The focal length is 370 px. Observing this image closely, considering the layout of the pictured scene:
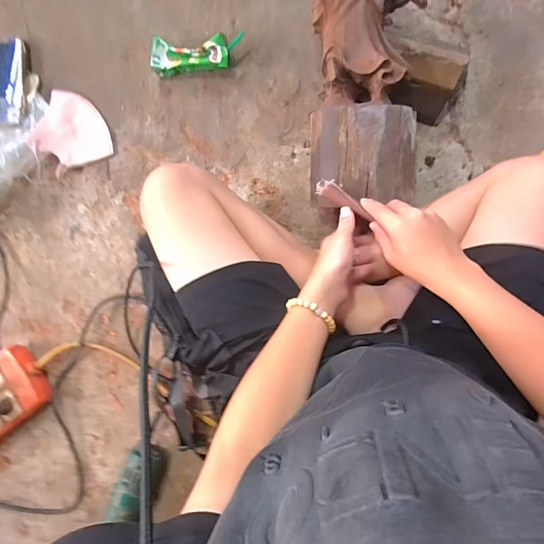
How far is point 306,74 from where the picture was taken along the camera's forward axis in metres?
0.533

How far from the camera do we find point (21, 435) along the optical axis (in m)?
0.592

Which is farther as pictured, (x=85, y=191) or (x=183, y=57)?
(x=85, y=191)

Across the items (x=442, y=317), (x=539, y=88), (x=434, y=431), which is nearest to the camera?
(x=434, y=431)

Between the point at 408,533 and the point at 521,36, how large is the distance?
61.8 cm

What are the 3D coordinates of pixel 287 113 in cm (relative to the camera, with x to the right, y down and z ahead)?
(2.3, -23.5, 54.3)

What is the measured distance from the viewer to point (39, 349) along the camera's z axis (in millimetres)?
610

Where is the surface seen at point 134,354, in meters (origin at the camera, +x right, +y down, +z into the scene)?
(-0.217, 0.130, 0.576)

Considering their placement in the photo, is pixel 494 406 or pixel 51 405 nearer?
pixel 494 406

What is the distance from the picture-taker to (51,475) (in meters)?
0.583

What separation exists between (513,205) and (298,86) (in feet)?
1.089

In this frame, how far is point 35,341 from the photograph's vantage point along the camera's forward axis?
1.985 ft

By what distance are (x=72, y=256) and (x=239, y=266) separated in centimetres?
35.1

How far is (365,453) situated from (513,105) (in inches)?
20.74

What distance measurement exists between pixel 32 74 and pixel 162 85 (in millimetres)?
215

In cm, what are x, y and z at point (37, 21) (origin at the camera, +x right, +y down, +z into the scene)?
(-37.2, -39.7, 57.9)

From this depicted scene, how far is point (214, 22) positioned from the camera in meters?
0.549

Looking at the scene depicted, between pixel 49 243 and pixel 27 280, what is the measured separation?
0.072m

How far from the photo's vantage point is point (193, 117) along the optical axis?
565mm

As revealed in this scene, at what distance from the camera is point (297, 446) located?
0.213 metres

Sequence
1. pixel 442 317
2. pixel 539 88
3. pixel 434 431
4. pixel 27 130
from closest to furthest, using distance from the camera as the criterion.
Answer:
pixel 434 431 < pixel 442 317 < pixel 539 88 < pixel 27 130

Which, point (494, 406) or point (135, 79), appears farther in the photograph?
point (135, 79)

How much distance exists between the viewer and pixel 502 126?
19.51 inches
